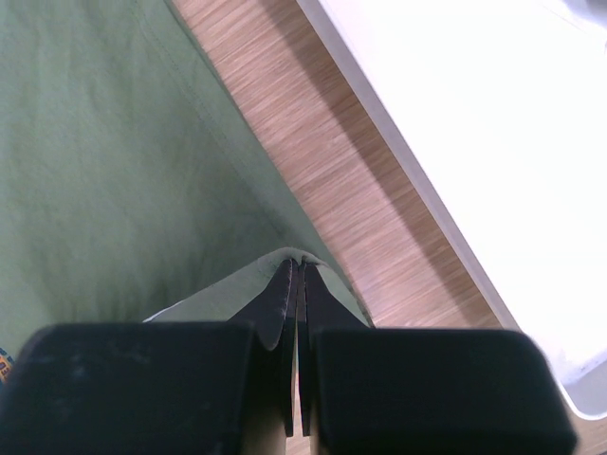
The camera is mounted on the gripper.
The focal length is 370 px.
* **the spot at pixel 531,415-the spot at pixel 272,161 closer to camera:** spot at pixel 531,415
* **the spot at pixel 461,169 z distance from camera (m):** 0.219
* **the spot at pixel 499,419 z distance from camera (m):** 0.030
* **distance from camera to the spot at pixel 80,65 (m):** 0.226
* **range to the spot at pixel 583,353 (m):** 0.222
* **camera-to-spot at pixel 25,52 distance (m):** 0.226
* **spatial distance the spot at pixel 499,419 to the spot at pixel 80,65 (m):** 0.275
